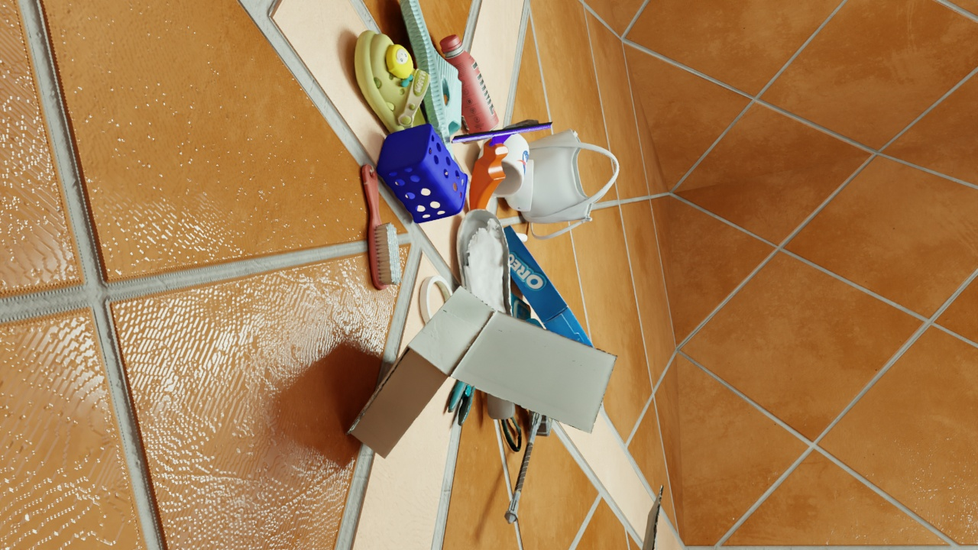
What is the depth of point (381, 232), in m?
0.924
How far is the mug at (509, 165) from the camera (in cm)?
132.3
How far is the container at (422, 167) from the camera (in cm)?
101.3
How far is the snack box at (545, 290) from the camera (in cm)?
130.3
